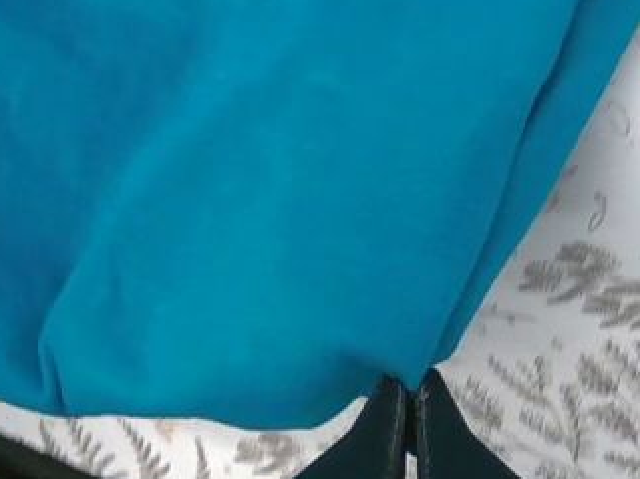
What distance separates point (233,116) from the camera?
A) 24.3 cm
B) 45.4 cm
A) 24.3 cm
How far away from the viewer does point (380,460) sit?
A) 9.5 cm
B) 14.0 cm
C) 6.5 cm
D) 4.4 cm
A) 9.5 cm
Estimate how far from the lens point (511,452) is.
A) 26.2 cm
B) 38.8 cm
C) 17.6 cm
A) 26.2 cm
